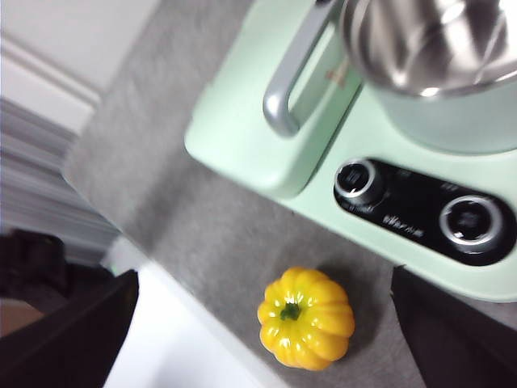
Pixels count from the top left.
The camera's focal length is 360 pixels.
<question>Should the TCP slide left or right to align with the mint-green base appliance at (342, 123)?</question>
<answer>Going by the photo, right.</answer>
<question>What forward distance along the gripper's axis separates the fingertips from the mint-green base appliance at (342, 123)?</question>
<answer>Approx. 0.230 m.</answer>
